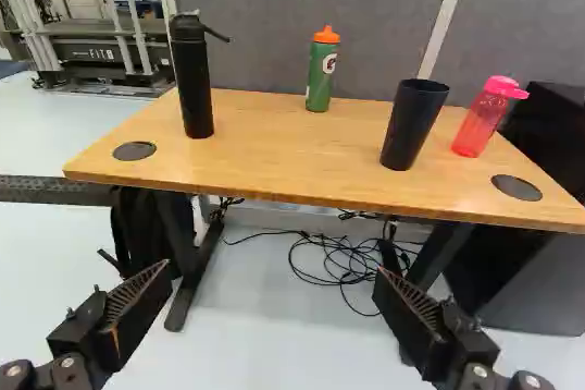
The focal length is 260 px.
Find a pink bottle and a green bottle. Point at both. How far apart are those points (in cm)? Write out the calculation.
Pink bottle: pixel (484, 120), depth ≈ 56.0 cm
Green bottle: pixel (322, 76), depth ≈ 74.3 cm
Gap in the image plane ≈ 37.3 cm
Depth gap = 74.3 - 56.0 = 18.3 cm
Total distance = √(gap in the image plane² + depth gap²) = √(37.3² + 18.3²) = 41.5 cm
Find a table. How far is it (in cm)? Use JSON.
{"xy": [274, 162], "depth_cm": 56.6}
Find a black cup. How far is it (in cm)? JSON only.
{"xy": [412, 126], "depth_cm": 49.0}
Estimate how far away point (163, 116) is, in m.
0.749
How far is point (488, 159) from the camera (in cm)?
60.7
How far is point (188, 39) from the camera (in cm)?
49.7
